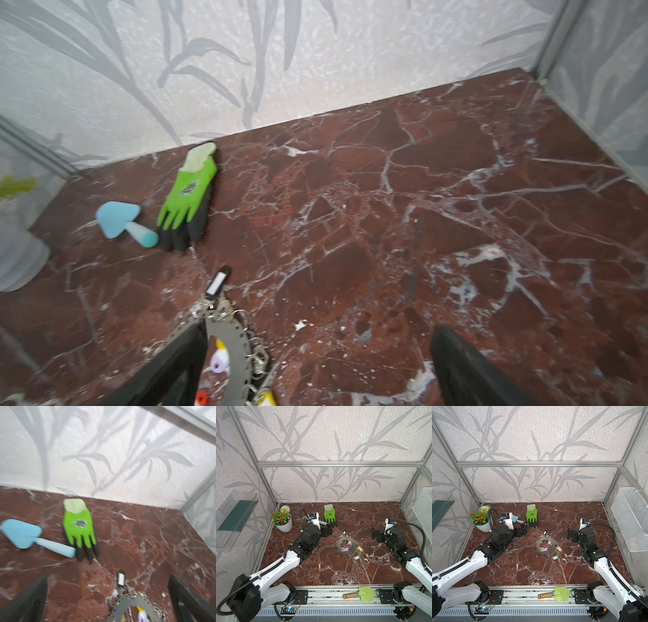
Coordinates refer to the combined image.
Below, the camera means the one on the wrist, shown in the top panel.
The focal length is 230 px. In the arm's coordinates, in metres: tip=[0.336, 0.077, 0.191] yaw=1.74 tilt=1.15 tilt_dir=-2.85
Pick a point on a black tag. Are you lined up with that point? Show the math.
Black tag: pixel (218, 281)
Going straight down, the gripper lands at: (360, 371)
Offset right in the image ≈ -0.191 m
Offset up in the image ≈ 0.106 m
Image right, in the arm's axes = (cos(yaw), sin(yaw)) = (cos(1.74), sin(1.74)) = (-0.168, 0.986)
Image up, in the arm's axes = (-sin(yaw), cos(yaw)) = (-0.986, -0.168)
Move = offset right * image right + offset up * image up = -0.191 * (-0.168, 0.986) + 0.106 * (-0.986, -0.168) = (-0.072, -0.206) m
Goal = tip + move = (0.336, 0.077) + (-0.072, -0.206) = (0.264, -0.129) m
Distance to move = sqrt((-0.072)^2 + (-0.206)^2) = 0.218 m
Lined up (within 0.02 m)? 0.218 >= 0.02, so no
